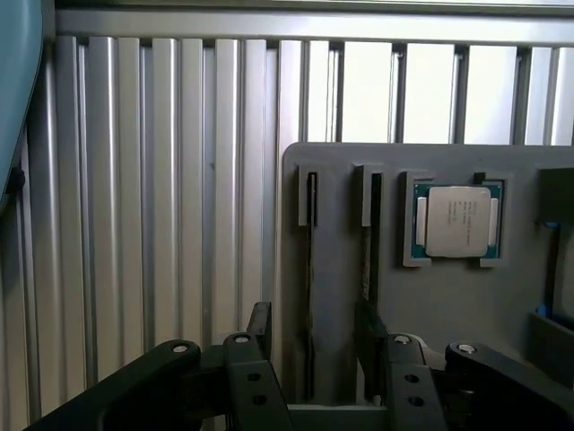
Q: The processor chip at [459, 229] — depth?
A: 20.9 cm
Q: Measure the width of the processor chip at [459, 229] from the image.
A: 3.8 cm
